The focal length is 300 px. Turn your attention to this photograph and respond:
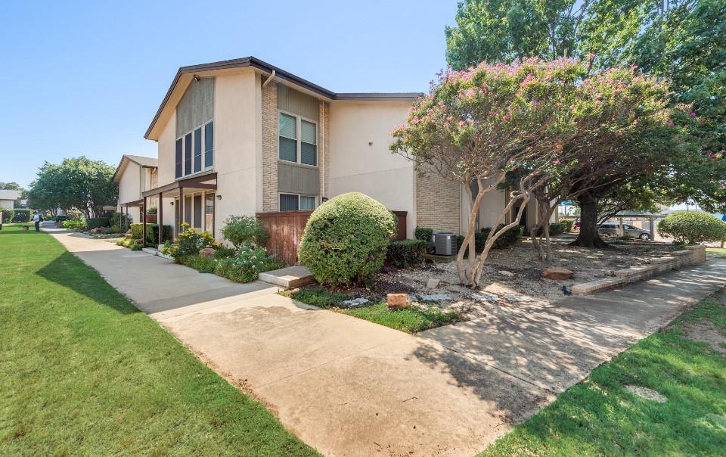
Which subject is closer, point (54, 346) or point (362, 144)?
point (54, 346)

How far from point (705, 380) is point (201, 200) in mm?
16431

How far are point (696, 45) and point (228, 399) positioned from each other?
46.0 feet

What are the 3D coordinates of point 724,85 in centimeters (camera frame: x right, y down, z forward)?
(978, -385, 823)

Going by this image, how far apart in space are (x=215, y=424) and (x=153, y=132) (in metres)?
22.1

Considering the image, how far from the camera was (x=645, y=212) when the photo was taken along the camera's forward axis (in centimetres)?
2808

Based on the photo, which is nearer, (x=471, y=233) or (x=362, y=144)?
(x=471, y=233)

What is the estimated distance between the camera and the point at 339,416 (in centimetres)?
263

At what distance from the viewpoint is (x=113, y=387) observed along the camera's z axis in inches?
117

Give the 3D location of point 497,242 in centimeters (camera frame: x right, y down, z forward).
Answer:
(605, 63, 1365)

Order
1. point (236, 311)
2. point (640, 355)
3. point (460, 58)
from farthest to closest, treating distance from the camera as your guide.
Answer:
1. point (460, 58)
2. point (236, 311)
3. point (640, 355)

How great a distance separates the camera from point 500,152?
6.50 m

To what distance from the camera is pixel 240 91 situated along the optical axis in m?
12.0

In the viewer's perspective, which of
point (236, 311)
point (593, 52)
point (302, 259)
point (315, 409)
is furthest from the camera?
point (593, 52)

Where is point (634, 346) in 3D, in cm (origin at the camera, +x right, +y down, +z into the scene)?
(360, 157, 403)

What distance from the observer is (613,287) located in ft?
25.0

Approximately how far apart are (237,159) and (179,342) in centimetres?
933

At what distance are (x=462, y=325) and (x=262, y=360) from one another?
3.08 metres

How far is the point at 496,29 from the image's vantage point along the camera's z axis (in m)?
12.8

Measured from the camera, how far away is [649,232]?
28984 millimetres

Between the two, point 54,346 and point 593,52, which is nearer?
point 54,346

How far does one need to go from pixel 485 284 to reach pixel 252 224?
7.77m

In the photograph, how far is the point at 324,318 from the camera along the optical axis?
5316 millimetres
